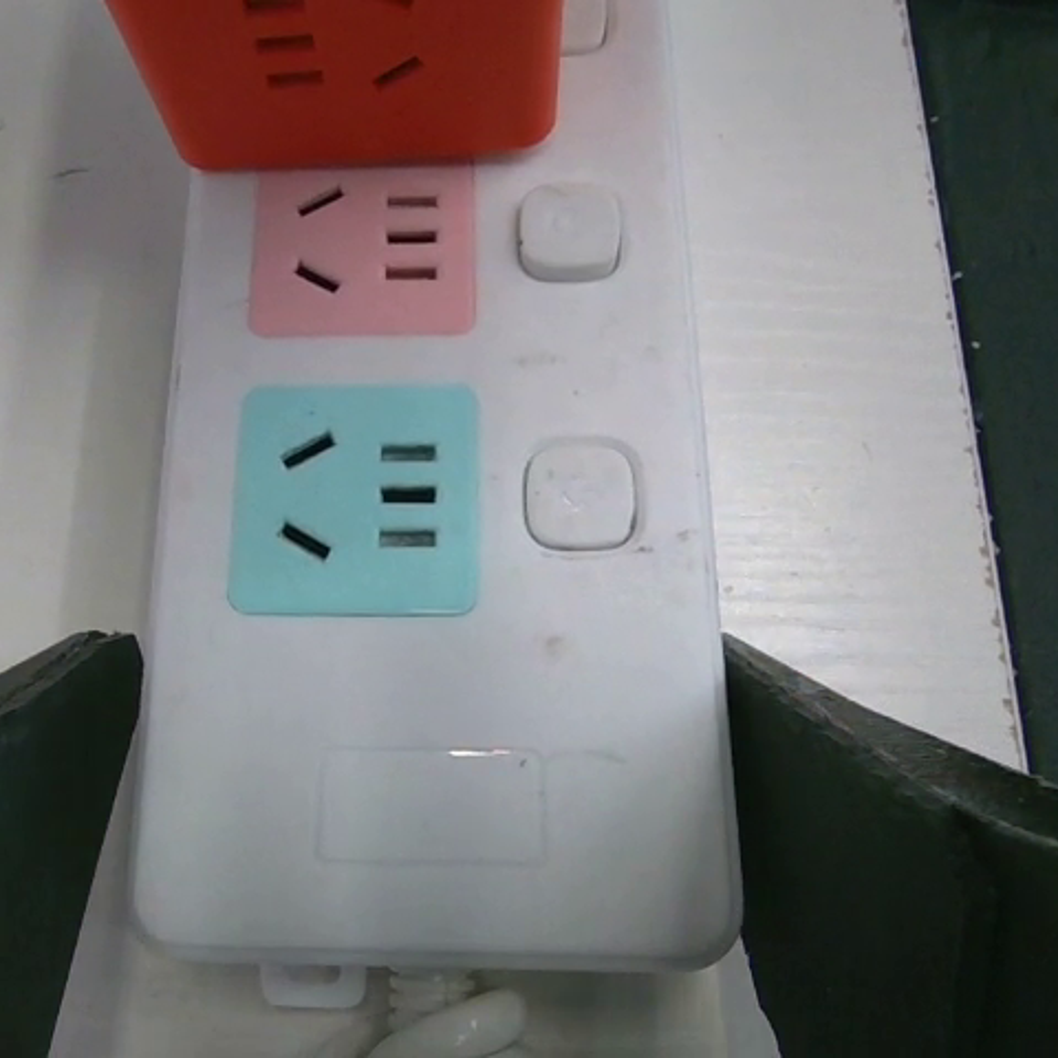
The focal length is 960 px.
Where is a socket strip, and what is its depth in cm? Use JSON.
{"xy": [439, 730], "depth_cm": 12.2}
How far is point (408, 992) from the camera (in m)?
0.138
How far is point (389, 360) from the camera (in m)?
0.137
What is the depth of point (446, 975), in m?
0.138
